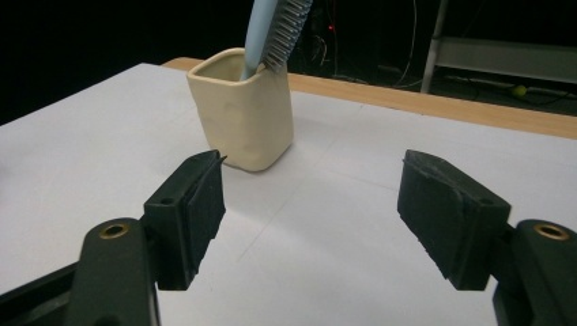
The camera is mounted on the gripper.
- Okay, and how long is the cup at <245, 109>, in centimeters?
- 13.8 centimeters
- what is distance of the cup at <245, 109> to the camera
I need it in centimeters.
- 26.8 centimeters
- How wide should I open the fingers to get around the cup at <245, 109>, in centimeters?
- 9.5 centimeters
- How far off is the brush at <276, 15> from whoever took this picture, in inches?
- 9.2 inches
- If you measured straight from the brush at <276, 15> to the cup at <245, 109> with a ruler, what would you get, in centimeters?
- 8.2 centimeters
